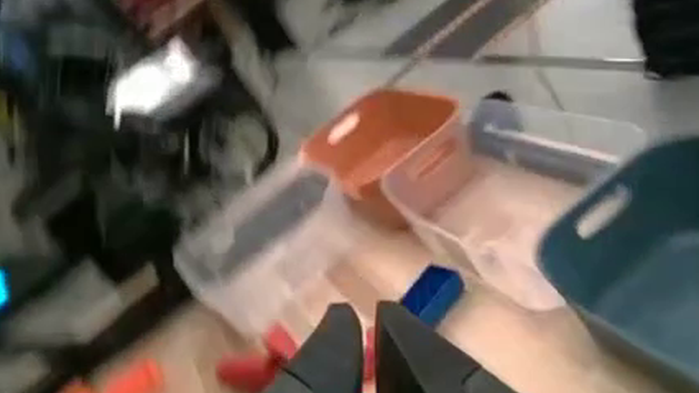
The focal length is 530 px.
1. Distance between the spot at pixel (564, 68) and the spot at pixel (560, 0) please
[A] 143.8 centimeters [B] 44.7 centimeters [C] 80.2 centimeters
[C] 80.2 centimeters
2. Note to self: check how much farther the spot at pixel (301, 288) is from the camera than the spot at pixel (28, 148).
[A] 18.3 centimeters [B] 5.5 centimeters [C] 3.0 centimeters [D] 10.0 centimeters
[A] 18.3 centimeters
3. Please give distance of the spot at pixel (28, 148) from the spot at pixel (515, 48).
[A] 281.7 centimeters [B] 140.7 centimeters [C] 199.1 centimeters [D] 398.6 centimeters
[A] 281.7 centimeters
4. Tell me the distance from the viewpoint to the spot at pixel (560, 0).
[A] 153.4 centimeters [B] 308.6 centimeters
[B] 308.6 centimeters
